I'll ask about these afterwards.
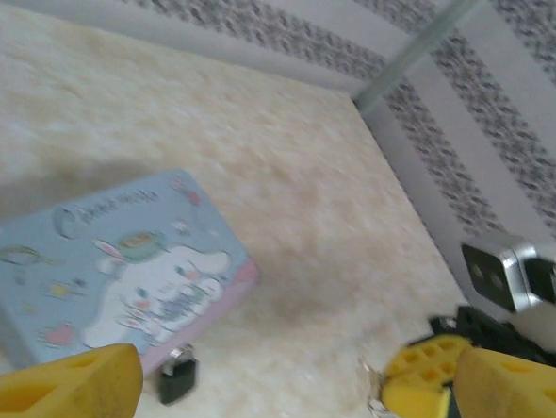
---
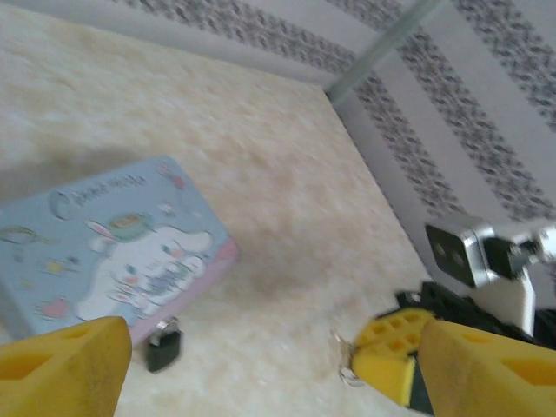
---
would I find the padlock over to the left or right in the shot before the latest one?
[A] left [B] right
A
